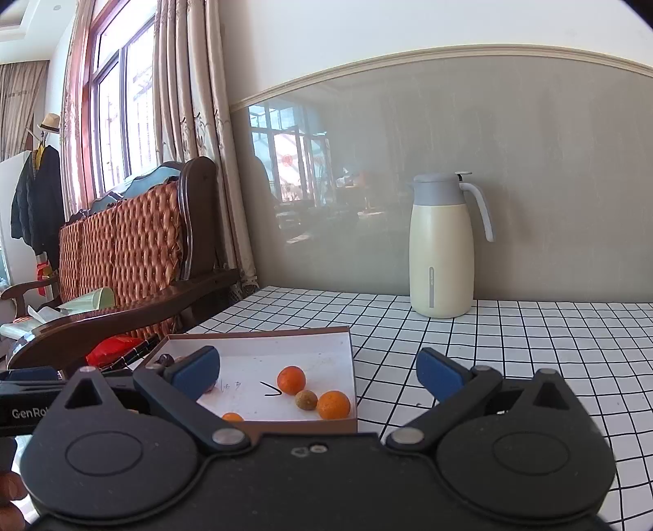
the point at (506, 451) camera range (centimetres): 5
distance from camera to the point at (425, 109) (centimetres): 56
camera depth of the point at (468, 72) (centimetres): 48
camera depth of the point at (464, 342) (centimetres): 45
